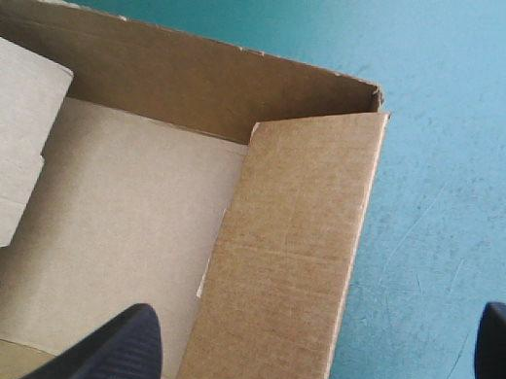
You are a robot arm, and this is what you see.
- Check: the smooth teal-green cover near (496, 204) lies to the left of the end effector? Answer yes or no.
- No
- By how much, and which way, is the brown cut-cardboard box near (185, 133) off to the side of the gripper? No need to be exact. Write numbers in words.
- Left ten centimetres
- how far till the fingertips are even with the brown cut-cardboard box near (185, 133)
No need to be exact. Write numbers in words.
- Twenty-five centimetres
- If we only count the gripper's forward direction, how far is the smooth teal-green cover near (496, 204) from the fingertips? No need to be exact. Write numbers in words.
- Twenty-four centimetres
